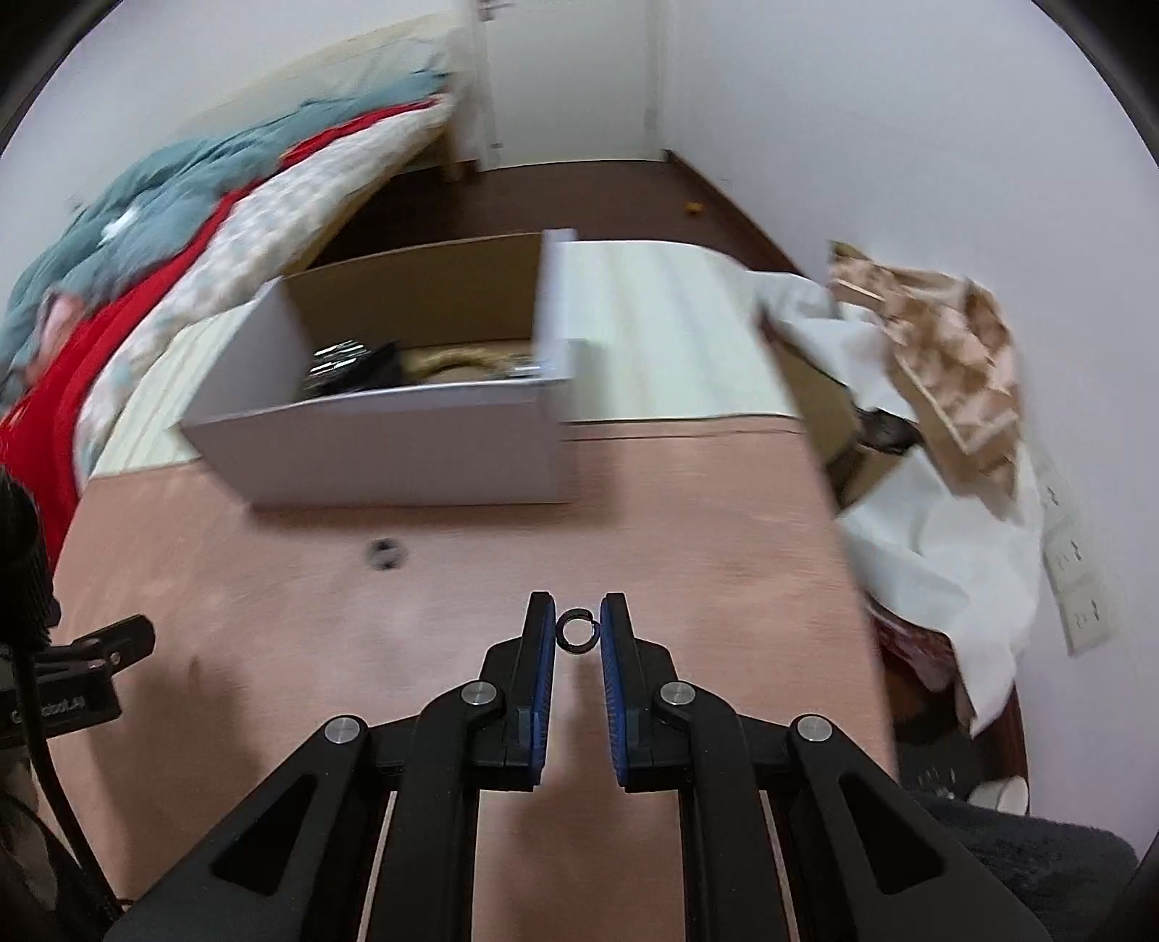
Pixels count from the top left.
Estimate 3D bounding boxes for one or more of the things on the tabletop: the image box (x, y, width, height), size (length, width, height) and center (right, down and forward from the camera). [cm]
1. white cardboard box: [180, 231, 394, 276]; [18.7, 12.8, 7.1]; [-9.6, -5.3, 19.9] cm

